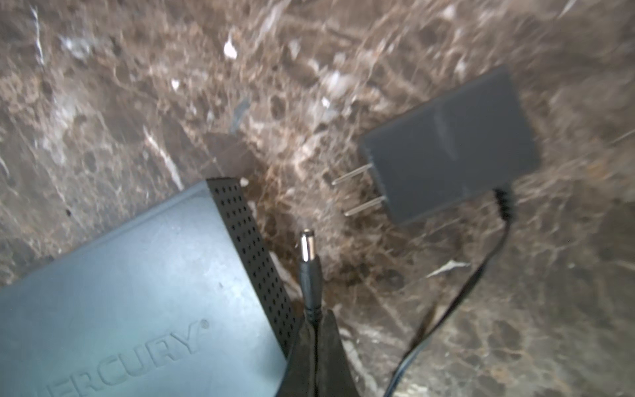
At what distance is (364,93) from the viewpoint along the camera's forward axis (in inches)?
3.86

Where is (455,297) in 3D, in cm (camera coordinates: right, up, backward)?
(6.4, -4.3, -10.2)

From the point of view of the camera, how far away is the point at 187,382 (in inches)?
3.65

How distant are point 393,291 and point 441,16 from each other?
4.47 inches

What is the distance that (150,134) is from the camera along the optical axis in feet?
0.366

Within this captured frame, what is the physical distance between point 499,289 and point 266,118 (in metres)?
0.128

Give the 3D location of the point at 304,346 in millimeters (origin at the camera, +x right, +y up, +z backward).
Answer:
(-4, -46, -73)

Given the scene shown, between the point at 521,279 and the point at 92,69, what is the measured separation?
0.739ft

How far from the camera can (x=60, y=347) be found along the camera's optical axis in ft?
0.329

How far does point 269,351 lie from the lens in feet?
0.286

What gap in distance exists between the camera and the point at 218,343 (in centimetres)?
8.9

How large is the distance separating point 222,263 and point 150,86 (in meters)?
0.091

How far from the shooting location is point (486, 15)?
90mm

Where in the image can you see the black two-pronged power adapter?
[450,144]

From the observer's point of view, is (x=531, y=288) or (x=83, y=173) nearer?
(x=531, y=288)

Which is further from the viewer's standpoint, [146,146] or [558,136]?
[146,146]

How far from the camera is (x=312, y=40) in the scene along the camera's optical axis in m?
0.098
